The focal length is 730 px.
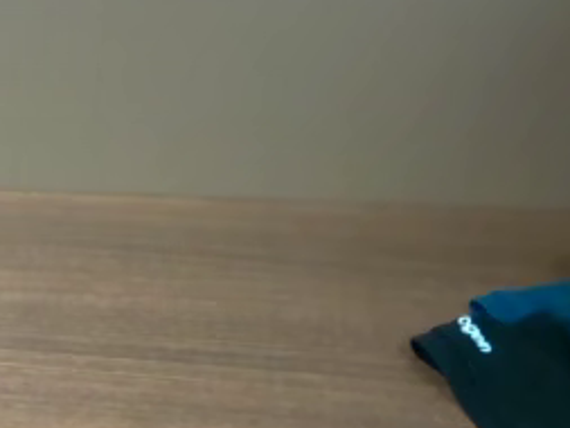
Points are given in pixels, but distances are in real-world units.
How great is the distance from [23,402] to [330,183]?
0.34 meters

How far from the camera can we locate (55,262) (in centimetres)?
50.9

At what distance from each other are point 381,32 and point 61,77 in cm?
25.2

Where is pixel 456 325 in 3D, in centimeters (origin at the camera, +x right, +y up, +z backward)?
(9.6, -6.5, -45.4)

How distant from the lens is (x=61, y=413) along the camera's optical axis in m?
0.37

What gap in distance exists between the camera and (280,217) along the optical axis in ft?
1.99

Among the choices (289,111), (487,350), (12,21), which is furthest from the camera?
(289,111)

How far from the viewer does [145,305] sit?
47.2 centimetres

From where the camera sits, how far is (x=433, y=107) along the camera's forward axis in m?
0.61

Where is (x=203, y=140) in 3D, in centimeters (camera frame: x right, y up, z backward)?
(-6.9, 6.1, -60.9)

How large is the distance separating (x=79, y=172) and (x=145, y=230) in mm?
95

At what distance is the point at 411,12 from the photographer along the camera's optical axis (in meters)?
0.58

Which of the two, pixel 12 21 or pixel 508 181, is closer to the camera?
pixel 12 21

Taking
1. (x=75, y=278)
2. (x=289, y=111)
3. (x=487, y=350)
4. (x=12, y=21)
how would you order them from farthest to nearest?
1. (x=289, y=111)
2. (x=12, y=21)
3. (x=75, y=278)
4. (x=487, y=350)

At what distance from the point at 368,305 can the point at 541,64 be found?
24.7 cm

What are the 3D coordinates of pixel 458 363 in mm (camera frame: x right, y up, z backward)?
(92, -82, -428)

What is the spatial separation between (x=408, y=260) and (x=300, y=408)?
0.20 meters

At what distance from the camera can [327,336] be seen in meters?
0.46

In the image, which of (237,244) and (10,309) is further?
(237,244)

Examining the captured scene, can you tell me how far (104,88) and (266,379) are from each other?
11.32 inches

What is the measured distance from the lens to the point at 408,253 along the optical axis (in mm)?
570

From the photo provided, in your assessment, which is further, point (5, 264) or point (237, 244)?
point (237, 244)

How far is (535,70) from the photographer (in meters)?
0.61
